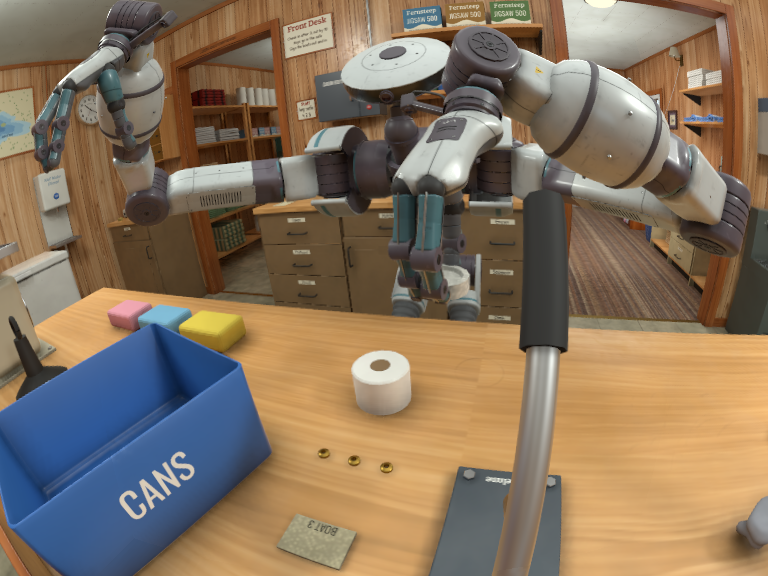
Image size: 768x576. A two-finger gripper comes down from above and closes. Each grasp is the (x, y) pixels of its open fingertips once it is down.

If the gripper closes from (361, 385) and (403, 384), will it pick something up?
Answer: No

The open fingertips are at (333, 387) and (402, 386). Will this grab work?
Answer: No

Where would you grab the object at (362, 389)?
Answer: [[345, 390], [418, 382]]

